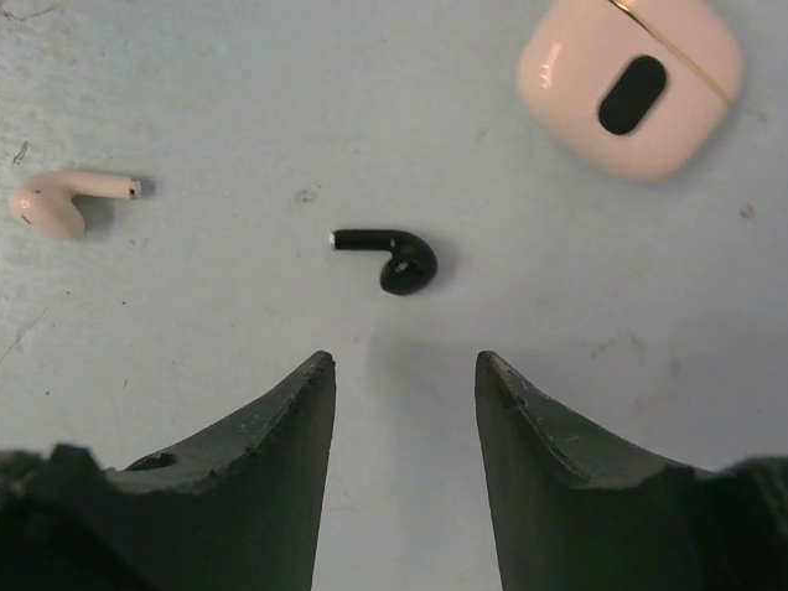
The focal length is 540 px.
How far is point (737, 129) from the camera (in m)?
0.156
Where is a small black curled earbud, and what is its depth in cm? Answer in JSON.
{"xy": [409, 271], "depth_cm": 15.6}
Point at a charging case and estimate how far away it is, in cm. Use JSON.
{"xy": [631, 62], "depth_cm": 12.6}
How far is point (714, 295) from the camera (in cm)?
17.3
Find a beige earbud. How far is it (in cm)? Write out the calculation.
Pixel: (40, 198)
Edges: (76, 171), (76, 236)
Apparent size = 236 - 171 = 65 px
True size: about 1.7 cm
Depth = focal length * true size / apparent size = 540 * 1.7 / 65 = 14.1 cm
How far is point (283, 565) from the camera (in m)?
0.088
